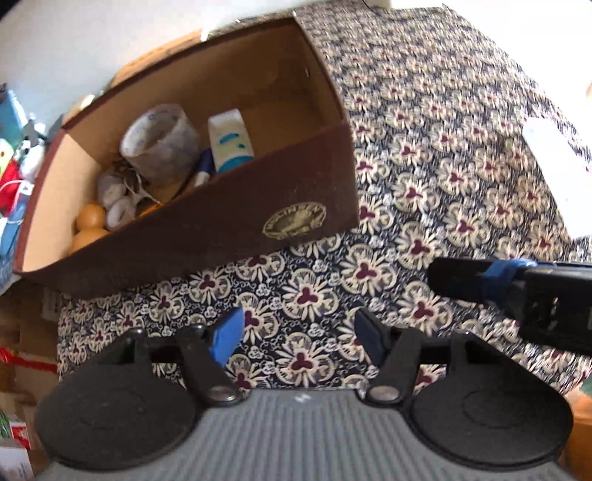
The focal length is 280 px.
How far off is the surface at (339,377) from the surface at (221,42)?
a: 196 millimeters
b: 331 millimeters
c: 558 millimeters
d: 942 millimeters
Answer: b
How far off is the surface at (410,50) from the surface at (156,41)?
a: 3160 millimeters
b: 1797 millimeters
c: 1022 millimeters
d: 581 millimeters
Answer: d
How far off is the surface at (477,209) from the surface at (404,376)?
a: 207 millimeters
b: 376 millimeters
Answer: a
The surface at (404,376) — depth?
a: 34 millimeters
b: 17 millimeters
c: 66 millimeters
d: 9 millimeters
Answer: c
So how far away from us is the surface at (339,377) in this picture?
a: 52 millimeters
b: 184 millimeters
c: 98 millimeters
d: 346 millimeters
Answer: b
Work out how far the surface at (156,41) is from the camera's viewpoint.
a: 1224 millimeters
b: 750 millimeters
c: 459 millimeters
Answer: c
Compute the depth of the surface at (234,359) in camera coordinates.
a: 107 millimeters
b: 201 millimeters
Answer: b
